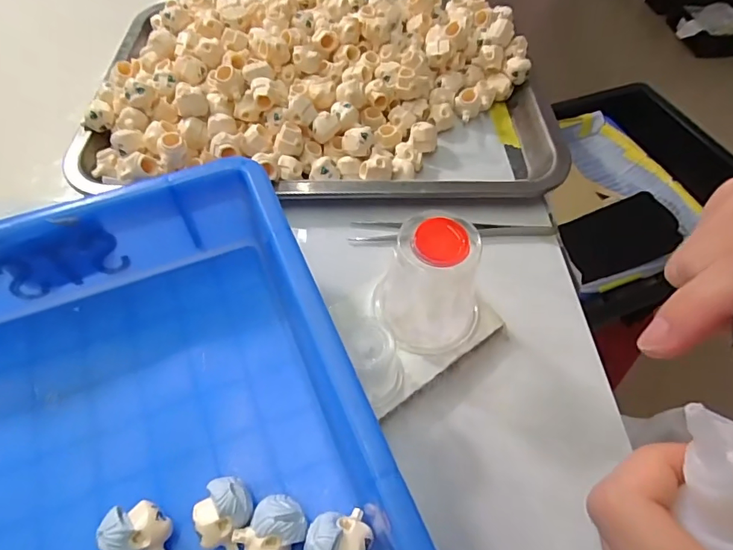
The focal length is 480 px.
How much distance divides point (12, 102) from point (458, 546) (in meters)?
0.77

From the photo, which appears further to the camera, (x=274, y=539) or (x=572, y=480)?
(x=572, y=480)

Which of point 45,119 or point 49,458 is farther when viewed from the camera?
point 45,119

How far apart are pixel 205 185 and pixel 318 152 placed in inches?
3.99

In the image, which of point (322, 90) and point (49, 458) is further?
point (322, 90)

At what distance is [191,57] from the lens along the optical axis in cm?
34.8

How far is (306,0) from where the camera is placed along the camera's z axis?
40.7 cm

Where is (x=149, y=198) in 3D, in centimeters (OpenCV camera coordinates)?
(-11.6, -4.1, 25.1)

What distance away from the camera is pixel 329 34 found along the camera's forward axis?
0.36 m

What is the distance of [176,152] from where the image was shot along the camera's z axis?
1.025 feet

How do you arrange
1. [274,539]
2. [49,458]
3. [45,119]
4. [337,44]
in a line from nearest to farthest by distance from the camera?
[274,539]
[49,458]
[337,44]
[45,119]

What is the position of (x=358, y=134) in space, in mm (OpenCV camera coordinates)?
(-6, -95, 322)

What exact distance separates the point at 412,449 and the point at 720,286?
5.77 inches

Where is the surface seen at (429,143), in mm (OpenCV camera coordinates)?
(46, -97, 350)

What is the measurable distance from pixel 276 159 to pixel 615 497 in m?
0.27

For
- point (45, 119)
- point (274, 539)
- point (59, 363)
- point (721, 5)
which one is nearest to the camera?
point (274, 539)

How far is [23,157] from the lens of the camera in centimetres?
68.4

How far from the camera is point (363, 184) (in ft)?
1.04

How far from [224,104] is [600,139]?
1.774 ft

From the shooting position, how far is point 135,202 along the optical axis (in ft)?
0.82

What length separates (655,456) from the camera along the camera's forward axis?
5.37 inches

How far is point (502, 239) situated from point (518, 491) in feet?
0.51

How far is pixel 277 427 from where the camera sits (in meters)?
0.24
